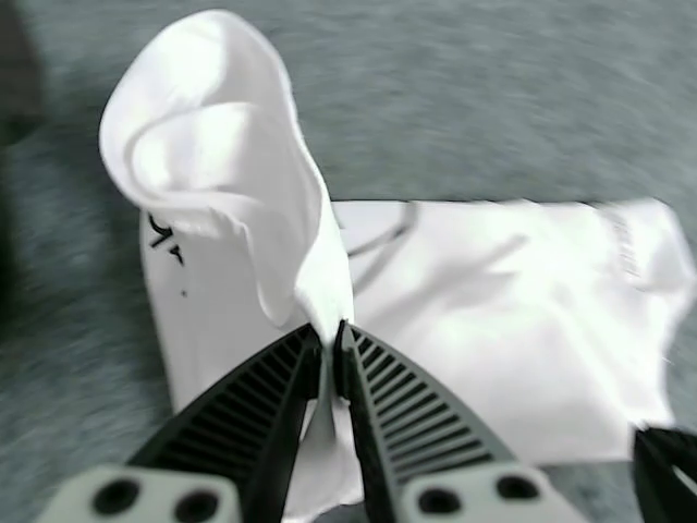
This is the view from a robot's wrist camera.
Find the difference in distance from the camera, the white fabric shirt located at x=501, y=327 versus pixel x=155, y=205. Tell me briefly.
Answer:
With pixel x=155, y=205 set to zero depth, the white fabric shirt located at x=501, y=327 sits at 0.053m.
What's the camera depth reading for pixel x=543, y=69? Tell me briefly.
Answer:
The camera sees pixel x=543, y=69 at a depth of 0.255m.
From where the camera sits, does pixel x=665, y=81 lie nearer than pixel x=216, y=124?
Answer:
No.
